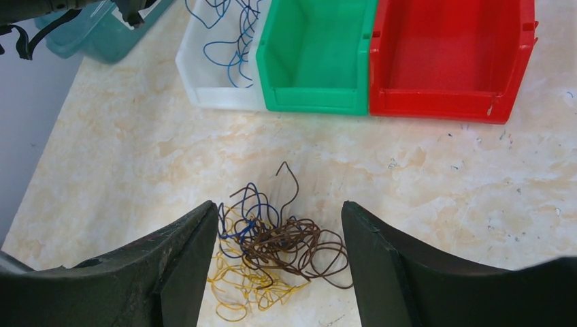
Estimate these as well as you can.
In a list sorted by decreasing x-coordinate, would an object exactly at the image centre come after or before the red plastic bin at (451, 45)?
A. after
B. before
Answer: A
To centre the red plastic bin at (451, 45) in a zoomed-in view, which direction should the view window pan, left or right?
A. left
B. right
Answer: B
